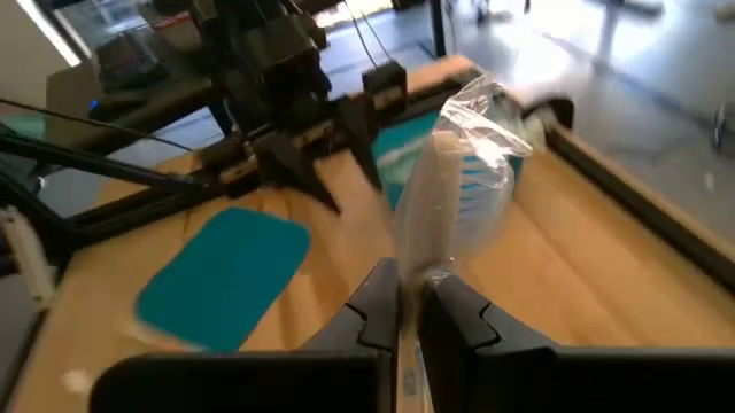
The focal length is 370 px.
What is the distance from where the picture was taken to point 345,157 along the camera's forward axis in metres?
0.605

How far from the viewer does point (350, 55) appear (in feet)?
9.527

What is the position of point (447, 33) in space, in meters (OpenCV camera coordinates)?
(0.575, -1.370, 2.951)

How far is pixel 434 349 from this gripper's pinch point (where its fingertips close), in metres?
0.034

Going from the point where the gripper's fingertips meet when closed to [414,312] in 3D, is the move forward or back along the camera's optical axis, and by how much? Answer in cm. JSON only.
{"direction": "back", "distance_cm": 1.8}

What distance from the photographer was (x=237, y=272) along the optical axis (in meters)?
0.477

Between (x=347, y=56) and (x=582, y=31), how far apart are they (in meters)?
1.667

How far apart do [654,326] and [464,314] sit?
35.7 cm

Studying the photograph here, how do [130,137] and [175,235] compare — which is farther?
[130,137]

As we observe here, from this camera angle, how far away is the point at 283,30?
0.262 m

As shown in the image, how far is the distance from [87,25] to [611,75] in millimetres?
3621

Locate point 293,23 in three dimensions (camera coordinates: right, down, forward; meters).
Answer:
(-0.058, -0.130, 0.264)

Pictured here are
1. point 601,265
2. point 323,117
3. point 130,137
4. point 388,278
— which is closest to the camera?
point 388,278

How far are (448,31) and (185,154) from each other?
2773mm

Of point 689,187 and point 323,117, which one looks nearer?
point 323,117

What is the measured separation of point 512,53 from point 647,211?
2411mm

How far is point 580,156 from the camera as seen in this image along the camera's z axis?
47.7 centimetres

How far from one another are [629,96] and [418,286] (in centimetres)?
232.2

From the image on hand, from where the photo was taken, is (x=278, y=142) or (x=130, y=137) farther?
(x=130, y=137)

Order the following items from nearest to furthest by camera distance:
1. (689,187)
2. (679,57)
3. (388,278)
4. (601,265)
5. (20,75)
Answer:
(388,278) < (601,265) < (689,187) < (679,57) < (20,75)

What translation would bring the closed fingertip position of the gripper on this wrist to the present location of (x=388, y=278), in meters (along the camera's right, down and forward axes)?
(-0.007, -0.001, -0.021)

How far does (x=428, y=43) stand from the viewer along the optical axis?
2.770m

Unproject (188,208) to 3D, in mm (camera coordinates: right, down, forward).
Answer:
(-300, 4, 598)

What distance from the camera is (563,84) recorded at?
6.963 ft

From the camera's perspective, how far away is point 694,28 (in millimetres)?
2219

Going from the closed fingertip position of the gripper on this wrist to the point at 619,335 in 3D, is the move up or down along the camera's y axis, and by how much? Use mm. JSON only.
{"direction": "down", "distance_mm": 97}

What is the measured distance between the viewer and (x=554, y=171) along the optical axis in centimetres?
48.5
